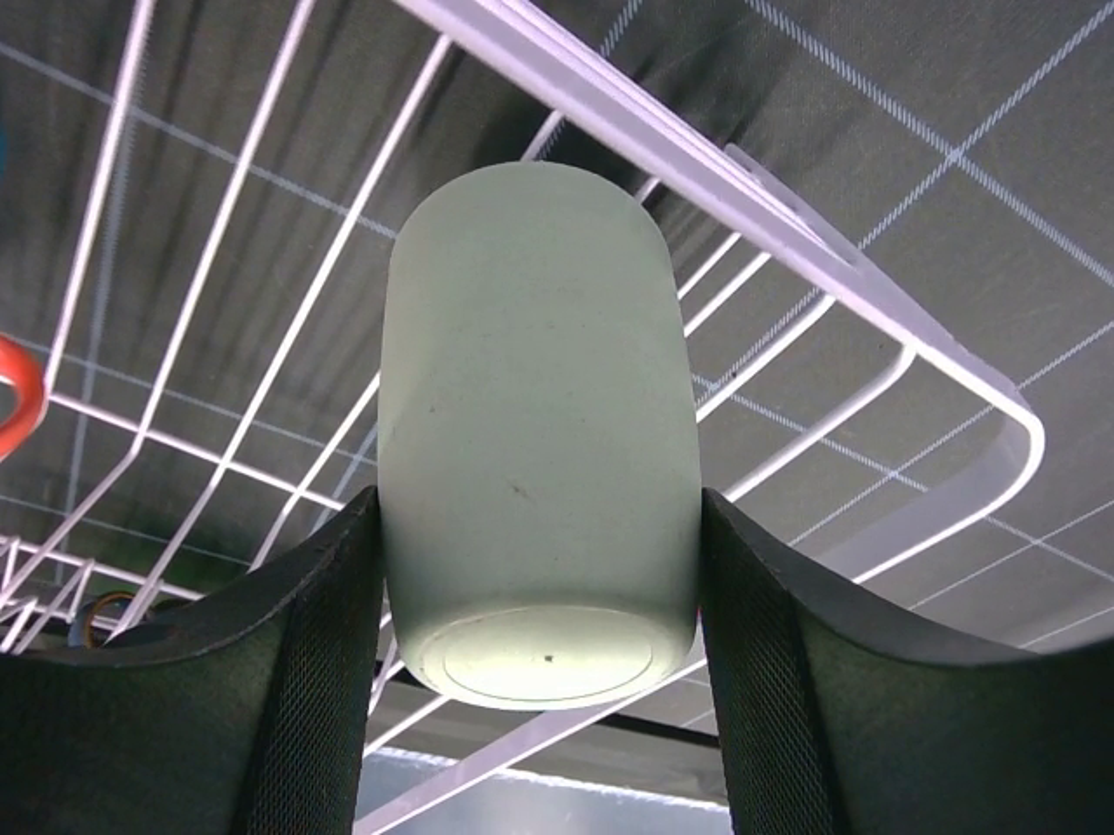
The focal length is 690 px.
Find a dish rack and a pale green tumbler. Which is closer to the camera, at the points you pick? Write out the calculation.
Dish rack: pixel (505, 33), depth ≈ 7.3 cm
Pale green tumbler: pixel (540, 460), depth ≈ 11.2 cm
Compare the depths: 7.3 < 11.2
Closer: dish rack
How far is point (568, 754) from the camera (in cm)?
55.0
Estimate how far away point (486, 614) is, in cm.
10.8
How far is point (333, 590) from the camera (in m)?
0.101
